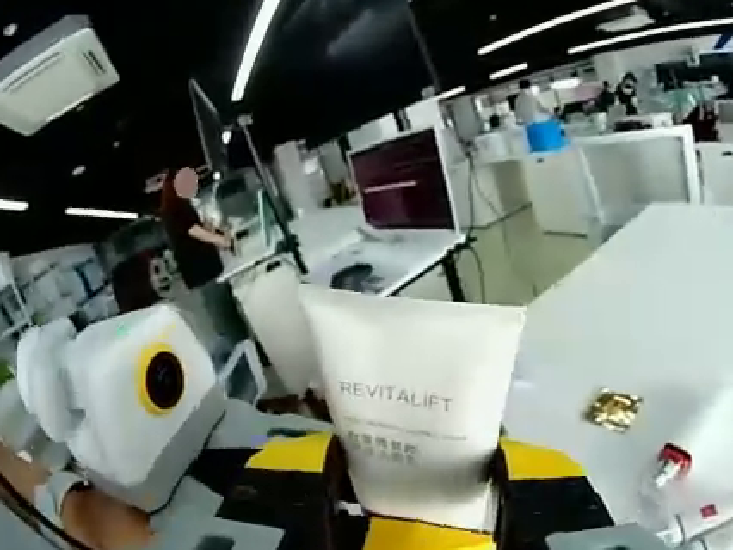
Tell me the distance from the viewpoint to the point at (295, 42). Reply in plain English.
I'd say 3 feet.
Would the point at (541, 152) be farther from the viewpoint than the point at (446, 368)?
yes
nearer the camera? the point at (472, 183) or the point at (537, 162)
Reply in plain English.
I'd say the point at (537, 162).
